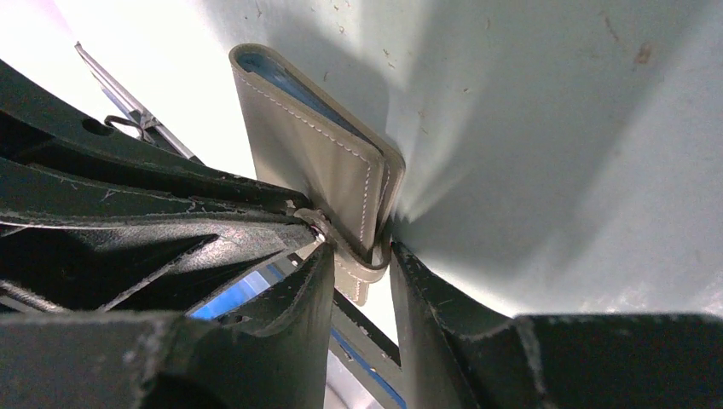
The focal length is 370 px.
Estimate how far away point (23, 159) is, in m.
0.11
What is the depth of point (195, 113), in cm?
26.3
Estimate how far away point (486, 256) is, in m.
0.11
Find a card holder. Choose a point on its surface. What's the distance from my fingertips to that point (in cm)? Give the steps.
Where the fingertips would meet: at (363, 248), depth ≈ 14.9 cm
Card holder: at (322, 157), depth ≈ 12.5 cm
Ahead = object depth - fingertip depth = 12.5 - 14.9 = -2.4 cm
Right of the fingertips ≈ -1.4 cm
Down from the fingertips ≈ -3.4 cm
Straight-line distance = √(ahead² + right² + down²) = √((-2.4)² + (-1.4)² + (-3.4)²) = 4.4 cm
